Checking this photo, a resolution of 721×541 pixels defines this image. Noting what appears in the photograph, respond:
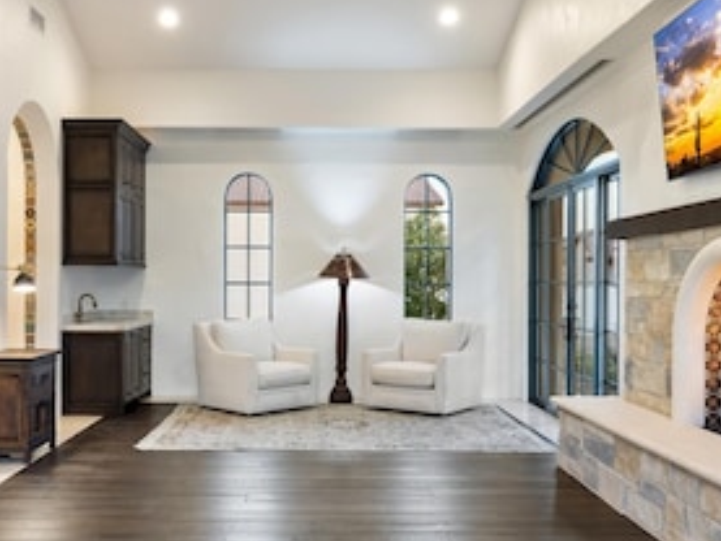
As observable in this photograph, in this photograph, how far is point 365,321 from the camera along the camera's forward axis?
9331 millimetres

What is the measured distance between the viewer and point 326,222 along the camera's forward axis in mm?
9324

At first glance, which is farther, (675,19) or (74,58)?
(74,58)

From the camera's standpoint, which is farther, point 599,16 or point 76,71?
point 76,71

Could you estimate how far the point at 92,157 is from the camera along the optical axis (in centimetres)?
764

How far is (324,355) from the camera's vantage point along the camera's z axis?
9.21m

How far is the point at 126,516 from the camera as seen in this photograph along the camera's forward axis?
14.2 feet

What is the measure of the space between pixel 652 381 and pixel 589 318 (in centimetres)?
215

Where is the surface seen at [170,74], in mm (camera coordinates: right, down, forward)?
(-2091, -2140, 8582)

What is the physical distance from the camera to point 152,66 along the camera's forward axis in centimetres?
853

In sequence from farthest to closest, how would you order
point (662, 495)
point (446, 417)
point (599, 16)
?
point (446, 417)
point (599, 16)
point (662, 495)

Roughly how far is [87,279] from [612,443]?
5.73m

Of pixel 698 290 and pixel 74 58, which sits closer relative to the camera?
pixel 698 290

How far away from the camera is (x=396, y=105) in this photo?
347 inches

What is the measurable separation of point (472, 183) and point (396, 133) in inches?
42.4

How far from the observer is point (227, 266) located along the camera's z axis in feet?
30.5

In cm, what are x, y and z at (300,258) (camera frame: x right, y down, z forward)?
(-73, -14, 928)

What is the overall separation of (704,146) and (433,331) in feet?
14.6

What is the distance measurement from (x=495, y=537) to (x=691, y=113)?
8.30 feet

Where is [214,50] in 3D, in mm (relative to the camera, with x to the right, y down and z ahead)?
(-1551, -2304, 8306)

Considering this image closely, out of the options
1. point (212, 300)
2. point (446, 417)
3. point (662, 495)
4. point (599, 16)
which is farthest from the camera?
point (212, 300)

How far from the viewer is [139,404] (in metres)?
8.42

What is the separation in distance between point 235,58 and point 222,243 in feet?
6.92
